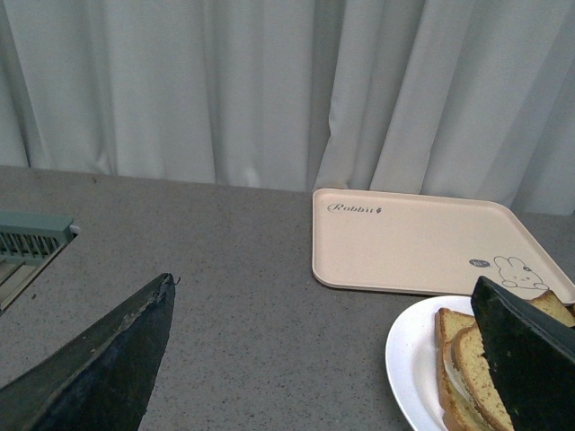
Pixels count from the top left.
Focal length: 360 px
[request] fingertips to the plate at (409, 360), full move in tool frame pls
[reply] 12.0 cm right; 24.6 cm down; 17.5 cm forward
